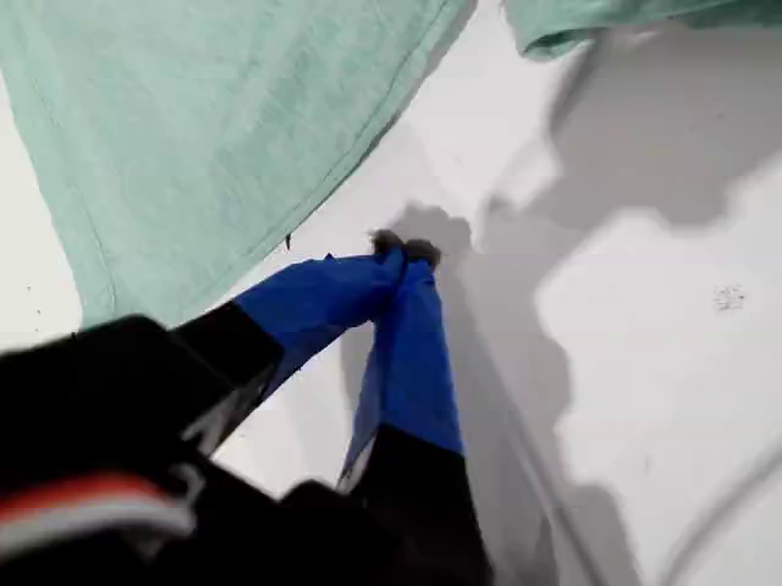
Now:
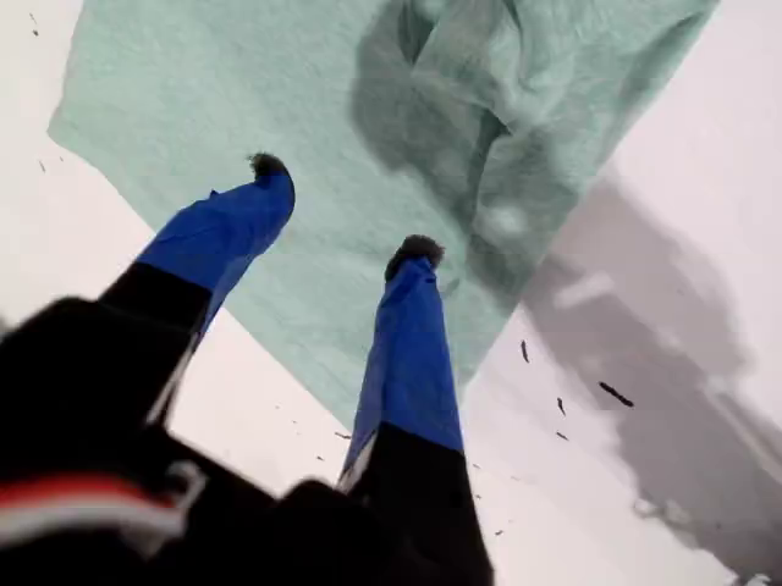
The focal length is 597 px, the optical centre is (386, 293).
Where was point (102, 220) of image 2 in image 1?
out of view
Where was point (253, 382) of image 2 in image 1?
[21, 232]
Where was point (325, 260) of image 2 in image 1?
[134, 88]
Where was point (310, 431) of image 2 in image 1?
[56, 307]
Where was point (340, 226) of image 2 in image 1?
[158, 47]
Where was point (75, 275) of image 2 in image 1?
out of view
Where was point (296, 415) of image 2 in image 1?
[48, 283]
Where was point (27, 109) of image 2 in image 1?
out of view
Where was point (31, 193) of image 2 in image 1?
out of view
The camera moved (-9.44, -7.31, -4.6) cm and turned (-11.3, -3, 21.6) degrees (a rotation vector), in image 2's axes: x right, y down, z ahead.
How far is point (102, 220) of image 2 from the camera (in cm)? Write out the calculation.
In image 1: out of view, so can't triangulate
Depth by eye: about 35.1 cm
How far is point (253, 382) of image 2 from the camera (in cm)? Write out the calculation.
In image 1: (21, 232)
Lens distortion: small
With the camera's turn undone = (21, 232) rotated by (11.3, 3, -21.6) degrees = (38, 250)
Disparity in x = 38 - 253 = -215 px
Pixels from centre = 38 - 386 = -348 px
Depth = (focal length * move right - pixels from centre * move ahead) / disparity = (597 * (-9.44) - (-348) * (-4.6)) / (-215) = (-5635.68 - 1600.8) / (-215) = -7236.48 / (-215) = 33.7 cm
